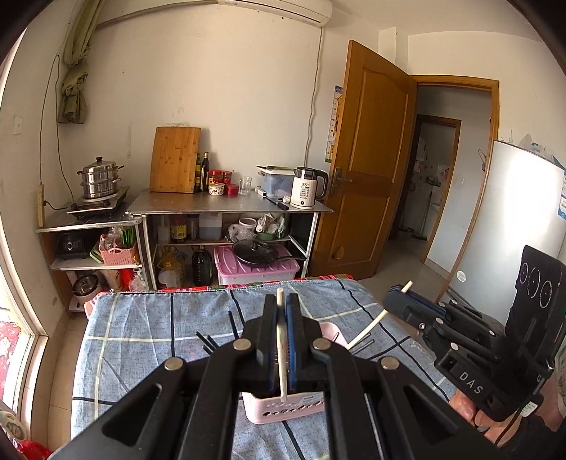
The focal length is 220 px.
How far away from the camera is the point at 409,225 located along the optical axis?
345.2cm

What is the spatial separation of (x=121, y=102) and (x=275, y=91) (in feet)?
3.577

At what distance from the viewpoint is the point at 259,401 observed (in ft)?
0.706

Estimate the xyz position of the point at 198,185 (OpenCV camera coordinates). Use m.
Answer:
(-0.565, -0.307, 1.404)

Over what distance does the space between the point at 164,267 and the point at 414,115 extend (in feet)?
7.514

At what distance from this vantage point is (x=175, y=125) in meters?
1.235

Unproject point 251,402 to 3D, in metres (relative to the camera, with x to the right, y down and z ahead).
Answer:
(-0.043, 0.235, 0.233)

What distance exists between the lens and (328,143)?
5.619ft

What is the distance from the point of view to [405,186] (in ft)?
10.038

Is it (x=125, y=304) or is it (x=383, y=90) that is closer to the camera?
(x=125, y=304)

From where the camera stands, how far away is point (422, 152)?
301.1 cm

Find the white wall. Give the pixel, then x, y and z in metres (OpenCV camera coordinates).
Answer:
(229, 103), at (-0.361, -0.875, 1.318)

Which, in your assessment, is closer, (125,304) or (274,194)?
(125,304)

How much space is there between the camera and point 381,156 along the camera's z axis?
1.530 meters

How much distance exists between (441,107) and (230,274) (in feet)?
10.703

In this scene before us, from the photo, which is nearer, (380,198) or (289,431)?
(289,431)

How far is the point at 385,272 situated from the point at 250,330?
245.9cm

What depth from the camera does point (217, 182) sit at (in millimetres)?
1403
